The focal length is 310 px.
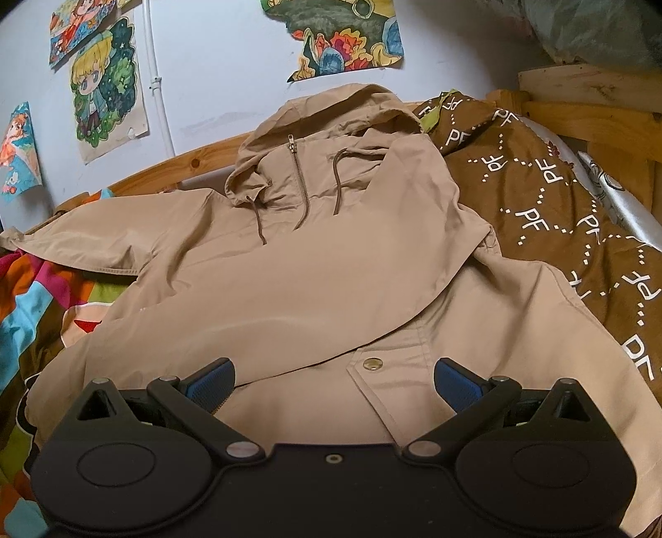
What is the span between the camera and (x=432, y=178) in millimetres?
331

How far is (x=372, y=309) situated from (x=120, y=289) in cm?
40.7

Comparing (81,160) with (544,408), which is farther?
(81,160)

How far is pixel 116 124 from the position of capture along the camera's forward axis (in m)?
0.586

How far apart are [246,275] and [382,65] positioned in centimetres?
49.0

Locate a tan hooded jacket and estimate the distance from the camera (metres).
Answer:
(331, 269), 0.349 metres

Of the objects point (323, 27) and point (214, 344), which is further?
point (323, 27)

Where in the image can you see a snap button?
(371,363)

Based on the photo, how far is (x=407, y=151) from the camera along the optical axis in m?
0.376

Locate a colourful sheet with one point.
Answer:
(36,298)

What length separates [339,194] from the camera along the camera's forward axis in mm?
445

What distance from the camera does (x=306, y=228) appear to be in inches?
16.19

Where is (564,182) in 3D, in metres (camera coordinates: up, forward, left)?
(0.102, 0.266, -0.260)

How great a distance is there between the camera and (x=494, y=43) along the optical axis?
46.4cm

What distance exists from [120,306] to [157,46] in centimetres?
60.0

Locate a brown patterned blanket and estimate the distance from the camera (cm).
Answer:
(559, 206), 25.7 cm

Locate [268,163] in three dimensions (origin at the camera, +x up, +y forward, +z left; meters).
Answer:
(0.176, 0.491, 0.103)

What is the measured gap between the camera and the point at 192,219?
0.486 metres

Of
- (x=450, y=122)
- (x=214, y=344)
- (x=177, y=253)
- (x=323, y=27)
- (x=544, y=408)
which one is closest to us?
(x=544, y=408)

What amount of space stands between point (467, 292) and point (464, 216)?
7.2 centimetres

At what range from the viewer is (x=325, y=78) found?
1.789ft
